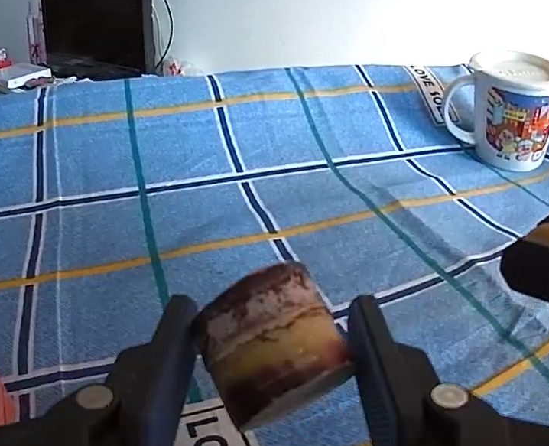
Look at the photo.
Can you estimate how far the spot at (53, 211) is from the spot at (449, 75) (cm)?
43.1 centimetres.
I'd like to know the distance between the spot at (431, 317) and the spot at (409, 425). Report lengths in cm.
17.3 centimetres.
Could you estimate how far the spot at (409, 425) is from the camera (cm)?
7.5 centimetres.
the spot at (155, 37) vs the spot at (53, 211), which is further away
The spot at (155, 37).
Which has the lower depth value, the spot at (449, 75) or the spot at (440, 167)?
The spot at (440, 167).
